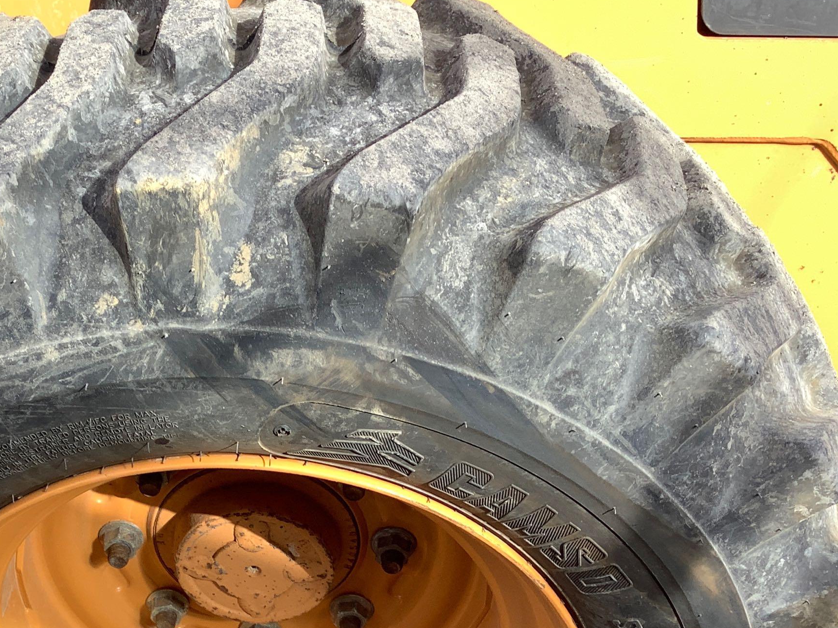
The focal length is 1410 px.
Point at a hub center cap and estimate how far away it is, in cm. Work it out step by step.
Position in the image: (253, 566)
Edge pixels: (176, 555), (333, 577)
Apparent span = √((333 - 176)² + (577 - 555)²) = 159 px
True span ≈ 10.8 cm
Distance = focal length × true span / apparent span = 1410 × 10.8 / 159 = 95.8 cm
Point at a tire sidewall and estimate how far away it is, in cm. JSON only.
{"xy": [253, 410], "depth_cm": 73.3}
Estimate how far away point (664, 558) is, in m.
0.76
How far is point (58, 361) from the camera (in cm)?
72.0
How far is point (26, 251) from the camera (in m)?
0.71
